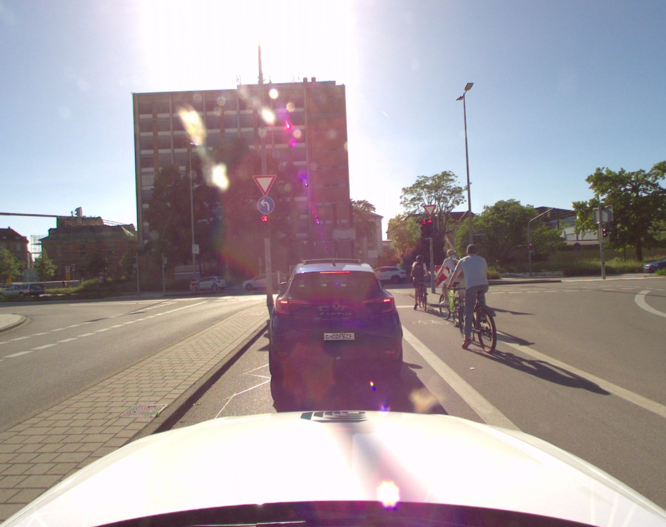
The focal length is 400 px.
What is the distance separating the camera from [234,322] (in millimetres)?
9654

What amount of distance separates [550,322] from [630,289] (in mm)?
8879

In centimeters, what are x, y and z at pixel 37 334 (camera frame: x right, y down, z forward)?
(-813, 191, 1075)

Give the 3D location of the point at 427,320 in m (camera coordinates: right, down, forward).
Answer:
(2.40, 1.45, 10.20)

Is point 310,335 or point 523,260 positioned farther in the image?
point 523,260

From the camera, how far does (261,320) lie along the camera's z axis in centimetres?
1000

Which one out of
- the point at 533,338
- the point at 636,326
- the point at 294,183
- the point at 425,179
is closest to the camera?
the point at 533,338

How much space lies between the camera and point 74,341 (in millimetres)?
9070

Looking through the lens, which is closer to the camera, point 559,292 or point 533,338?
point 533,338

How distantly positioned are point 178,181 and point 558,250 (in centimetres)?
4847

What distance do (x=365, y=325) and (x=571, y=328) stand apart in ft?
19.8

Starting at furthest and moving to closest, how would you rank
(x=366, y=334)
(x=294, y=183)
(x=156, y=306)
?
(x=294, y=183) > (x=156, y=306) > (x=366, y=334)

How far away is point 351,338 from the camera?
5010 mm

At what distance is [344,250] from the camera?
6804 centimetres

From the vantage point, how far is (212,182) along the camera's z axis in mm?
51372

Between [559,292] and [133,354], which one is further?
[559,292]

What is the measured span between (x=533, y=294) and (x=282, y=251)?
42.3 metres

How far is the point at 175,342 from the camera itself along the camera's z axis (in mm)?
8119

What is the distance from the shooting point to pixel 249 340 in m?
7.41

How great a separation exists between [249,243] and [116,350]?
1769 inches

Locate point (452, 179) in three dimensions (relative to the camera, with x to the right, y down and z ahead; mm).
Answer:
(19469, -13597, 65207)

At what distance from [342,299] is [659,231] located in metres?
45.0

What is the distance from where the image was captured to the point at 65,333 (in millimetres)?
10472
